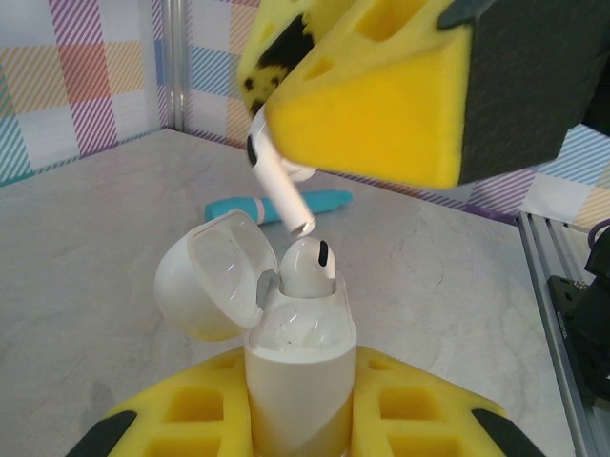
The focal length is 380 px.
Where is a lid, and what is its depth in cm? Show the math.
Pixel: (208, 273)
Edges: (192, 229), (243, 332)
Size in pixels = sqrt((243 - 192)^2 + (332 - 229)^2) = 115 px
Actual size: about 2.0 cm
Distance from the camera = focal length * actual size / size in pixels = 380 * 2.0 / 115 = 6.6 cm
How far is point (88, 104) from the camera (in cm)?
63.9
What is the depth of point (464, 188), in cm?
69.9
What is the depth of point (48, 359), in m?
0.30
